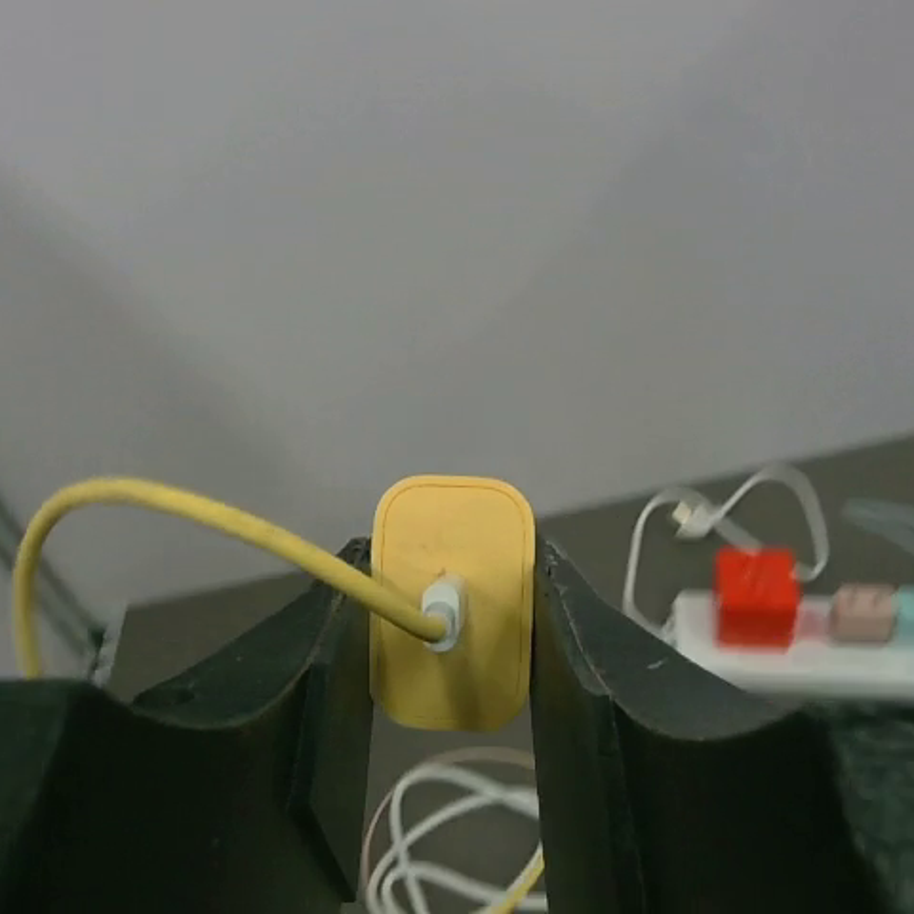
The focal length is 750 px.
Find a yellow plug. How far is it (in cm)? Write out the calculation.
Location: (452, 547)
Edges: (453, 476), (453, 728)
Apparent span = 728 - 476 = 252 px
True span ≈ 4.3 cm
Distance from the camera = focal length · true span / apparent span = 750 · 4.3 / 252 = 12.8 cm
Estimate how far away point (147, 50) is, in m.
0.494
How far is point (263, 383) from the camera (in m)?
0.668
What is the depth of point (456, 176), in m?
0.575
